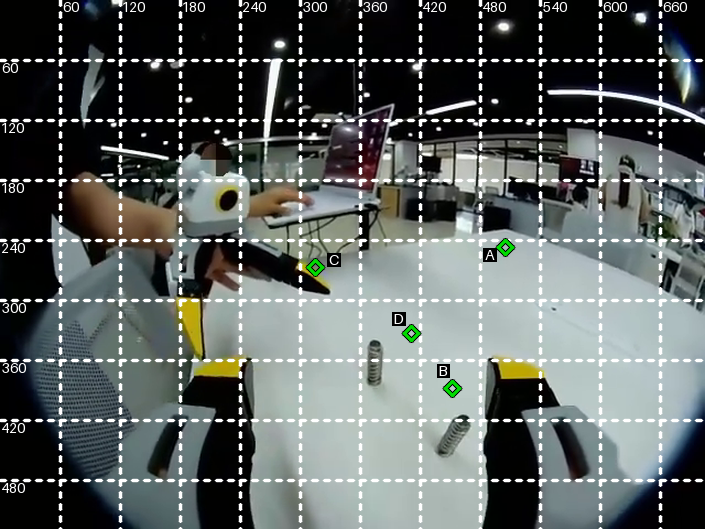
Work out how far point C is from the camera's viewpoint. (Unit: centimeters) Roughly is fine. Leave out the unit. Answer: 57
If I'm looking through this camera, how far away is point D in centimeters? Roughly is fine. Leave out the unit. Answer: 32
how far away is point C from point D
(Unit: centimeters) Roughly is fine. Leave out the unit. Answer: 32
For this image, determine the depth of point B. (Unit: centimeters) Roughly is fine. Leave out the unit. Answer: 22
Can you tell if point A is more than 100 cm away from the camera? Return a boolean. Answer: false
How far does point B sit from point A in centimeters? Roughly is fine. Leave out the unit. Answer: 71
